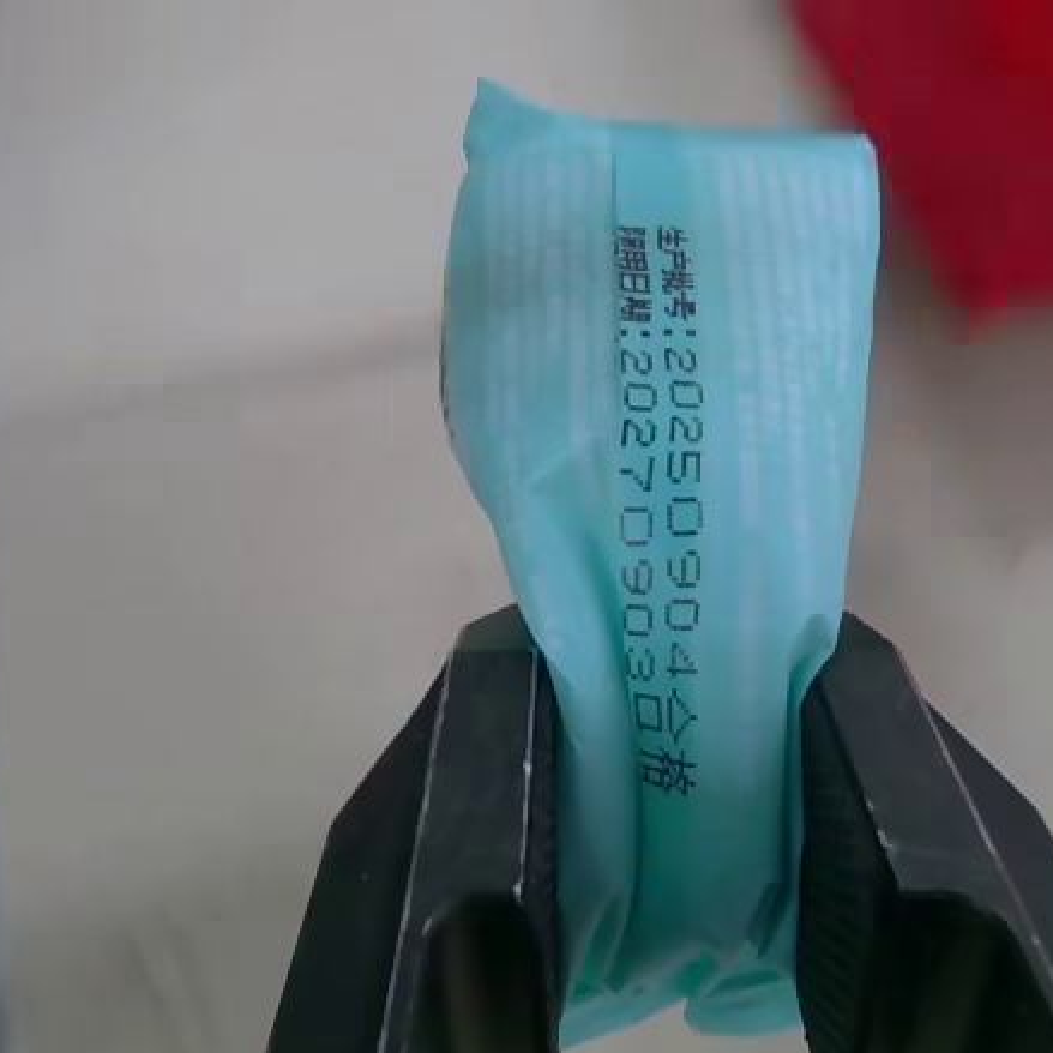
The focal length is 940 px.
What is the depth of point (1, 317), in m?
0.18
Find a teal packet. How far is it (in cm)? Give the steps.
Location: (660, 286)
Edge pixels: (604, 1032), (671, 128)
Apparent size = sqrt((671 - 604)^2 + (1032 - 128)^2) = 906 px
Actual size: about 7.9 cm
Depth = focal length * actual size / apparent size = 940 * 7.9 / 906 = 8.2 cm
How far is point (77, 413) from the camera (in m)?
0.17
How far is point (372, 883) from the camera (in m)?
0.06
